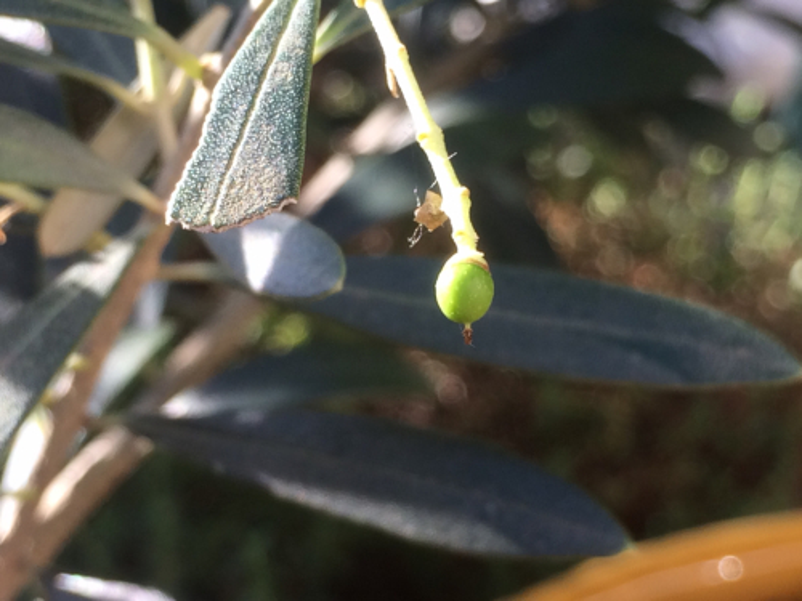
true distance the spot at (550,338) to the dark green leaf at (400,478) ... 2.2 cm
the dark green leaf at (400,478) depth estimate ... 11.6 cm
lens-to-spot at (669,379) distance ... 10.1 cm
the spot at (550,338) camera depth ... 10.8 cm
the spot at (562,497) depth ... 11.1 cm
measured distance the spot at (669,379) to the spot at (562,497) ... 1.8 cm
